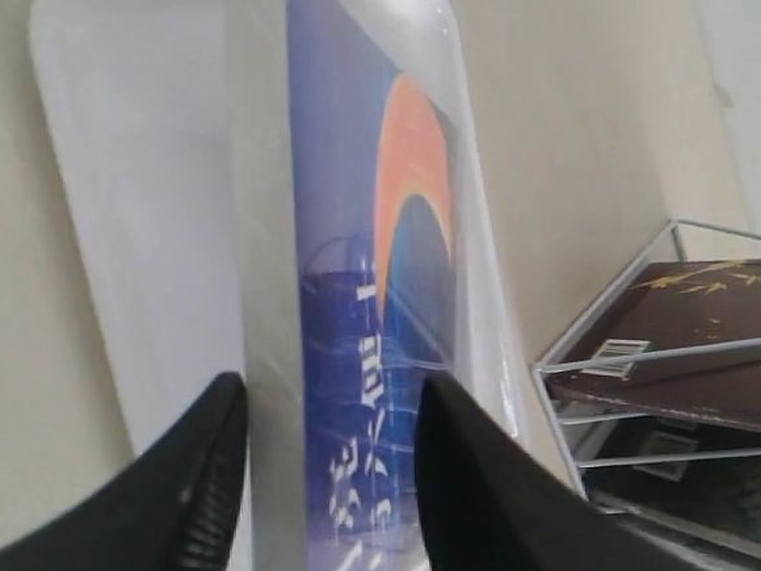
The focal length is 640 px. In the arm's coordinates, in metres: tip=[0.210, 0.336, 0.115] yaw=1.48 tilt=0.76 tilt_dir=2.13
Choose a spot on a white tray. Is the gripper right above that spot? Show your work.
White tray: pixel (135, 196)
Where the gripper would land: (110, 358)
Gap right in the picture ~ 0.006 m
Gap up in the picture ~ 0.056 m
Picture right, in the arm's axes = (cos(yaw), sin(yaw)) = (cos(1.48), sin(1.48)) = (0.091, 0.996)
Picture up, in the arm's axes = (-sin(yaw), cos(yaw)) = (-0.996, 0.091)
Move = gap right * picture right + gap up * picture up = 0.006 * (0.091, 0.996) + 0.056 * (-0.996, 0.091) = (-0.055, 0.011) m
New position = tip + move = (0.210, 0.336) + (-0.055, 0.011) = (0.155, 0.347) m
Distance to move = sqrt((-0.055)**2 + 0.011**2) = 0.056 m
Lined up (within 0.02 m)? 0.056 >= 0.02, so no
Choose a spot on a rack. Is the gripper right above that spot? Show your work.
Rack: pixel (659, 355)
Where the gripper would land: (110, 358)
Gap right in the picture ~ 0.262 m
Gap up in the picture ~ -0.005 m
Picture right, in the arm's axes = (cos(yaw), sin(yaw)) = (cos(1.48), sin(1.48)) = (0.091, 0.996)
Picture up, in the arm's axes = (-sin(yaw), cos(yaw)) = (-0.996, 0.091)
Move = gap right * picture right + gap up * picture up = 0.262 * (0.091, 0.996) + (-0.005) * (-0.996, 0.091) = (0.029, 0.260) m
New position = tip + move = (0.210, 0.336) + (0.029, 0.260) = (0.239, 0.596) m
Distance to move = sqrt(0.029**2 + 0.260**2) = 0.262 m
Lined up (within 0.02 m)? 0.262 >= 0.02, so no
